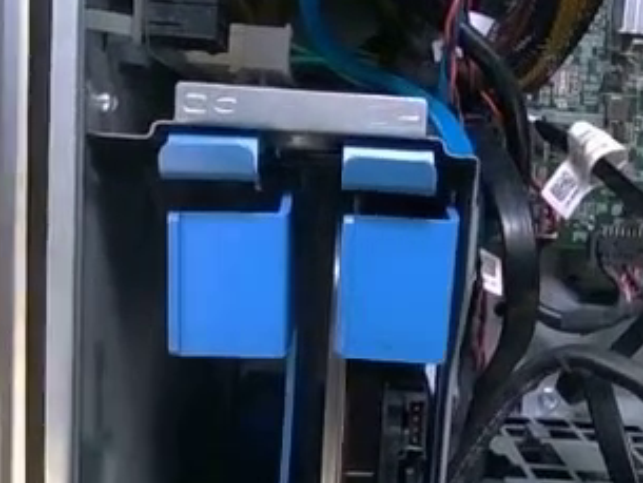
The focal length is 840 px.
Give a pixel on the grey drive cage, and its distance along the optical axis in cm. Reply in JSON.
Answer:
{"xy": [300, 106], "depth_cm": 14.7}

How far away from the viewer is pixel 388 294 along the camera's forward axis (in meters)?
0.15

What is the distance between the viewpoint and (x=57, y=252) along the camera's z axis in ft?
0.45

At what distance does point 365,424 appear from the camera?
0.16 metres

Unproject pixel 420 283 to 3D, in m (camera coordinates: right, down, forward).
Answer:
(0.018, 0.008, 0.147)

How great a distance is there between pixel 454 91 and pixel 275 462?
15.5 cm

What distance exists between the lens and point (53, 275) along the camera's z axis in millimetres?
137

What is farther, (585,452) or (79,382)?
(585,452)

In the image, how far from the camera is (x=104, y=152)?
0.485 ft

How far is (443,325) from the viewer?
14.9cm

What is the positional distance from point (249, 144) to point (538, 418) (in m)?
0.19

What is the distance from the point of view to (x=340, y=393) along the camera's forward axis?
15.6 cm

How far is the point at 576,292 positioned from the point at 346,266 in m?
0.16

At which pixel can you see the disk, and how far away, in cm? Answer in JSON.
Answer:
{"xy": [397, 279], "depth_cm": 14.7}

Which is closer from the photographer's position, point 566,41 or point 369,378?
point 369,378

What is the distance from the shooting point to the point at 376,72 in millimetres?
205

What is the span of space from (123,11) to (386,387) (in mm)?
84

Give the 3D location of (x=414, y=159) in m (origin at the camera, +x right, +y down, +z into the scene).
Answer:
(0.016, -0.014, 0.143)

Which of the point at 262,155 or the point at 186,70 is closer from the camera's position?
the point at 262,155
